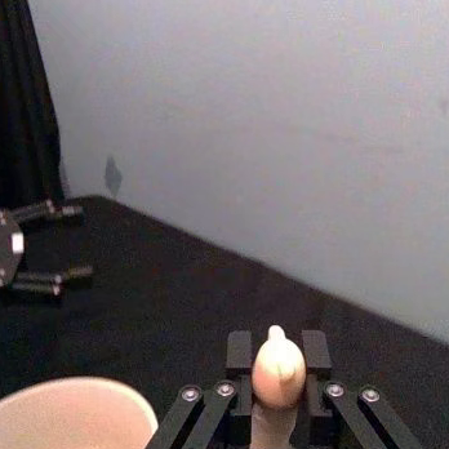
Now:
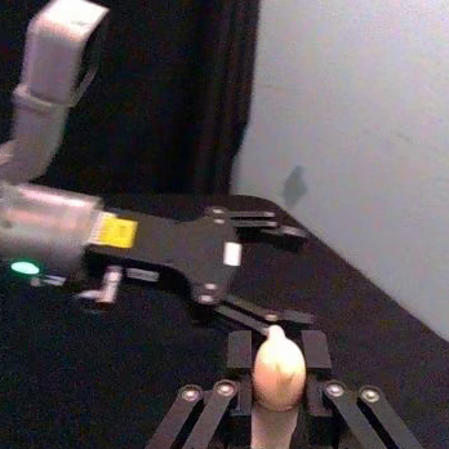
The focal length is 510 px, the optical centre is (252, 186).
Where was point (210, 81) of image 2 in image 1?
[8, 100]
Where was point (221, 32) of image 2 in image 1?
[2, 51]
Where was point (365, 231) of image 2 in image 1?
[175, 193]
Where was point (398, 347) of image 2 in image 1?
[211, 276]
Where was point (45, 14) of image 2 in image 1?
out of view
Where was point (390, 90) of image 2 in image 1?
[154, 70]
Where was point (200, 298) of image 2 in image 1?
out of view
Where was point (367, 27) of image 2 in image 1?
[122, 20]
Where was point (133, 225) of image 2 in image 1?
out of view
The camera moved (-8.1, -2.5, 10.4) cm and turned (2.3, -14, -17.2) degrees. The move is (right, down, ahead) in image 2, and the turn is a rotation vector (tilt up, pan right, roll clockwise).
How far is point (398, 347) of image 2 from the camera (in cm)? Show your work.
Same point in image 1: (211, 276)
Lens distortion: small
Corrected for the turn = (211, 276) rotated by (-2.3, 14, 17.2) degrees = (306, 300)
Shift in x = 306 - 398 = -92 px
Pixels from centre = 306 - 252 = 54 px
Depth = (focal length * move right - pixels from centre * move ahead) / shift = (510 * (-8.1) - 54 * 10.4) / (-92) = (-4131 - 561.6) / (-92) = -4692.6 / (-92) = 51.0 cm
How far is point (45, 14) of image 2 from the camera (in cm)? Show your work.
Same point in image 1: out of view, so can't triangulate
Depth by eye ~ 22.7 cm
